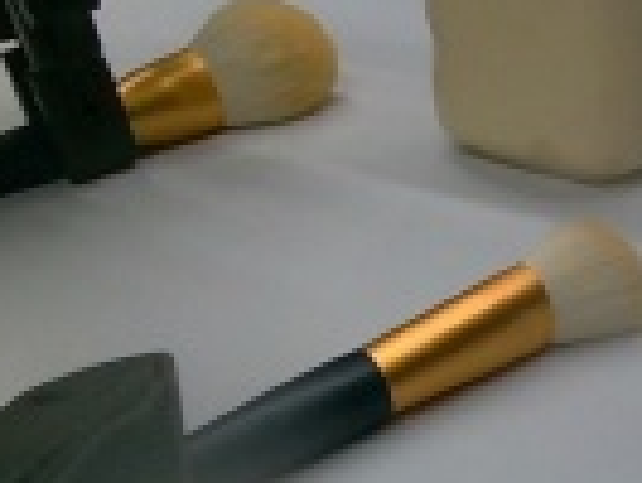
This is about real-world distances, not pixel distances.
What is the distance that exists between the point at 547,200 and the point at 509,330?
0.09m

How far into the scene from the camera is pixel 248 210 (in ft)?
1.13

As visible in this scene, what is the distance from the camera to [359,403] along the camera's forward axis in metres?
0.23

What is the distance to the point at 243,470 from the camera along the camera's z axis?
22.3 centimetres

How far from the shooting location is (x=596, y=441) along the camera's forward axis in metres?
0.22

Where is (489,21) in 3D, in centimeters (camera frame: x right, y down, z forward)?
(5.2, -6.7, 32.4)

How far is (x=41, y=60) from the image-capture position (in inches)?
13.52

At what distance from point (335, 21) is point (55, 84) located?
0.603 ft

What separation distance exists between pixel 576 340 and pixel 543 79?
9.9cm

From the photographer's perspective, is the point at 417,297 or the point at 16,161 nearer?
the point at 417,297

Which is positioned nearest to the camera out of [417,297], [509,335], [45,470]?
[45,470]

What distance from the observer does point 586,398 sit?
23.7cm

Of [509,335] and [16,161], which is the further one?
[16,161]

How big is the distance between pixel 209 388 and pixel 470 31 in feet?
0.46

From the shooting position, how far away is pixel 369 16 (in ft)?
1.67

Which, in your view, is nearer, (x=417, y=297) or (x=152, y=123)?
(x=417, y=297)

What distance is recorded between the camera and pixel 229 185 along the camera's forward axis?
14.24 inches

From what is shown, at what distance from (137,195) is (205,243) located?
44mm

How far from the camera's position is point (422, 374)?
237mm

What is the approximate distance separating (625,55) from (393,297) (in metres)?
0.10

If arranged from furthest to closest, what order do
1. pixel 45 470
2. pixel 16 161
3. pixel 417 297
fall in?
1. pixel 16 161
2. pixel 417 297
3. pixel 45 470

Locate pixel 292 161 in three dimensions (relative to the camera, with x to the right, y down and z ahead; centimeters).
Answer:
(-0.8, -2.7, 37.5)

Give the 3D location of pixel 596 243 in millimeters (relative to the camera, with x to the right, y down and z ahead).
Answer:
(67, 0, 251)
